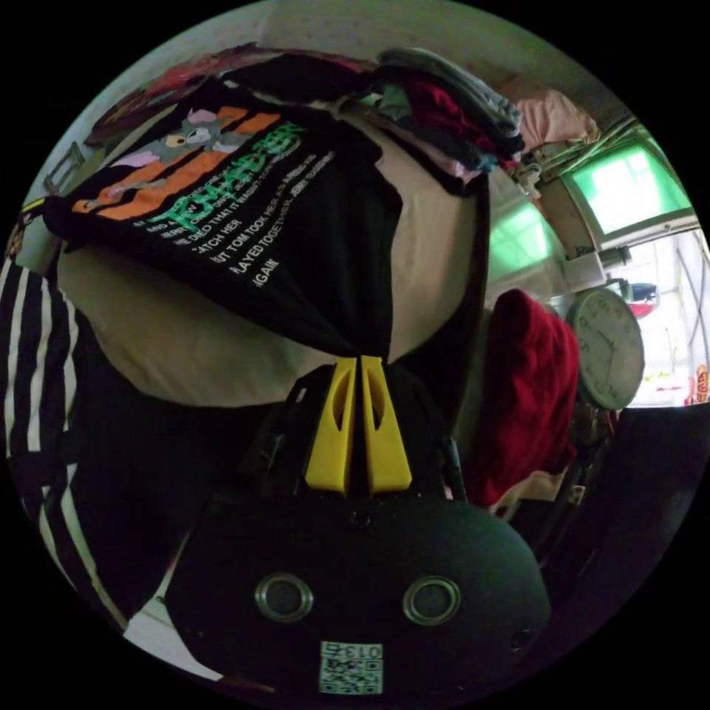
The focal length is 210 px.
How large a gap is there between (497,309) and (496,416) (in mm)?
169

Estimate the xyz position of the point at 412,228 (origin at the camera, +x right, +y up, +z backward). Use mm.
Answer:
(101, 249, -335)

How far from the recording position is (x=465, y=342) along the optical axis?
0.293 m

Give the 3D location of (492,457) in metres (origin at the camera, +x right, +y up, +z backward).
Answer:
(0.175, -0.125, -0.222)

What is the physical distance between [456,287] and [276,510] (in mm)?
418

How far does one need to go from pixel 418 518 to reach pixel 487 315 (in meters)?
0.342

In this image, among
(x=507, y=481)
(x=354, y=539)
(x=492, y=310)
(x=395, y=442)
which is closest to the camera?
(x=354, y=539)

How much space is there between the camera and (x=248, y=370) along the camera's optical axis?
0.244 meters

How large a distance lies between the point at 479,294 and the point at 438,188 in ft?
1.051

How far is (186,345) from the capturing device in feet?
0.688

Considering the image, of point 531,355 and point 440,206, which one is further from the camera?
point 440,206

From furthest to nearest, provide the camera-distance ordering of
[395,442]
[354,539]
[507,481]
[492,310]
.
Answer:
[492,310], [507,481], [395,442], [354,539]

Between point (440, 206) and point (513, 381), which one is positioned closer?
point (513, 381)

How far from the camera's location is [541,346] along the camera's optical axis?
0.241 m

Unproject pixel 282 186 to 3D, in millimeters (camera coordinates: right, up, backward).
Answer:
(-115, 266, -236)

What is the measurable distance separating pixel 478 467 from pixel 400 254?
34.5 cm

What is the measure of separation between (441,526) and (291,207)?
35.0 cm

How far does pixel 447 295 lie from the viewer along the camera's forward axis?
1.136ft

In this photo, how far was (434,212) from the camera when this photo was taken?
0.363 meters

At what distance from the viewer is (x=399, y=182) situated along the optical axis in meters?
0.337

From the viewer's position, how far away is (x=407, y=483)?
0.192ft

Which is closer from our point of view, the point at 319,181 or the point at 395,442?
the point at 395,442

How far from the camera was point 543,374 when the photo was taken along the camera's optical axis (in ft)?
0.776
